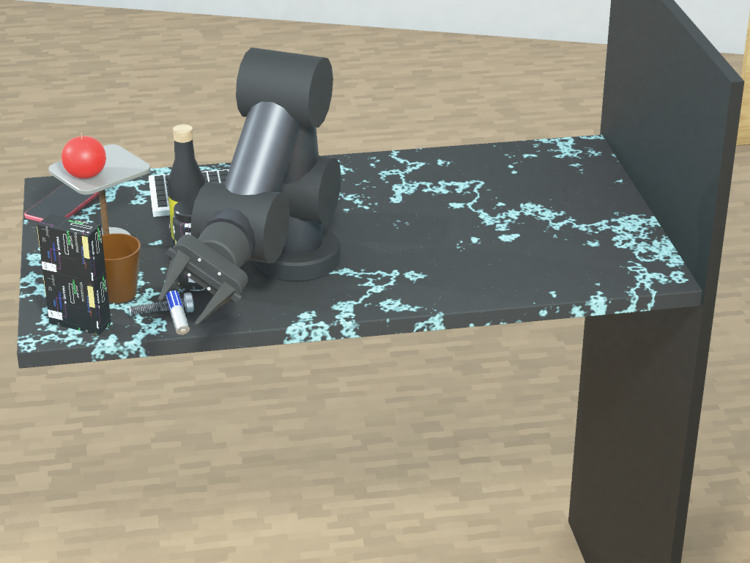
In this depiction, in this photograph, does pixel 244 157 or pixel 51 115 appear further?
pixel 51 115

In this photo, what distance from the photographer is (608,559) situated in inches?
126.45

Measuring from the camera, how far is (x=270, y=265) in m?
2.547

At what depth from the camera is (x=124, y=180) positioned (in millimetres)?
2551

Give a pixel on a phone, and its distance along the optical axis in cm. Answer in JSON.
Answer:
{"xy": [59, 204], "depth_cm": 275.4}

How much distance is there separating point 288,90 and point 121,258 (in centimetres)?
36.8

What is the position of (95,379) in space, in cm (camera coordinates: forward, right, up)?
(396.9, -69.4, -24.3)

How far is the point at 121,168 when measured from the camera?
257.8cm

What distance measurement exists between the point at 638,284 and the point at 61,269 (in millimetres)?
902

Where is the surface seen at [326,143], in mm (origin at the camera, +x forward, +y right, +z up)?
(5076, -155, 438)

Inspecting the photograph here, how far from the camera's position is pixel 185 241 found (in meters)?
2.253

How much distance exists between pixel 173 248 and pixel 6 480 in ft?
5.145

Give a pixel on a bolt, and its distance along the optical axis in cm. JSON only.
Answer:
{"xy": [162, 306], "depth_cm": 245.7}

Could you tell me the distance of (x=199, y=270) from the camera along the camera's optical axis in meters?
2.250

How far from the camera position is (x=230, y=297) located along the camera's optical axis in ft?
7.396

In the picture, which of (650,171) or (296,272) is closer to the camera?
(296,272)

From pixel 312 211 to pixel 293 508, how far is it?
1.225m

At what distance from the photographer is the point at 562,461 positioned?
12.104 feet

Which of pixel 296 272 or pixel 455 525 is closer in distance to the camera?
pixel 296 272
